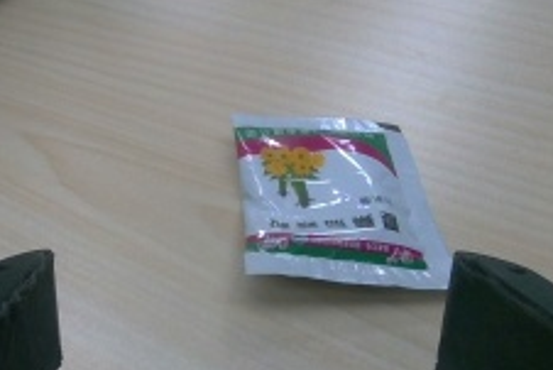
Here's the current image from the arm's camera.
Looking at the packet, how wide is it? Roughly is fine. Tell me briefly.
roughly 7 cm
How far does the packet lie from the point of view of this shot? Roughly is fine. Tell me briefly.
Maybe 18 cm.
